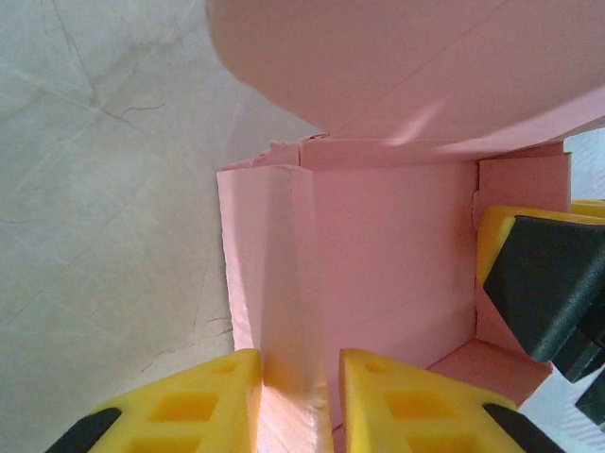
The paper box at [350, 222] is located 56 mm from the end effector's fingertips.
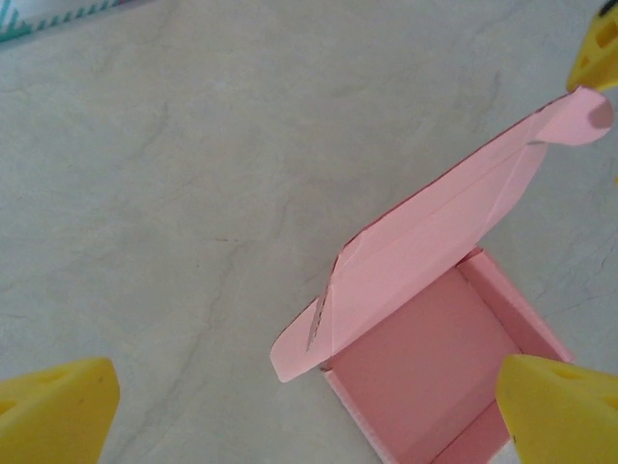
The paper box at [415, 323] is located 234 mm from the end effector's fingertips.
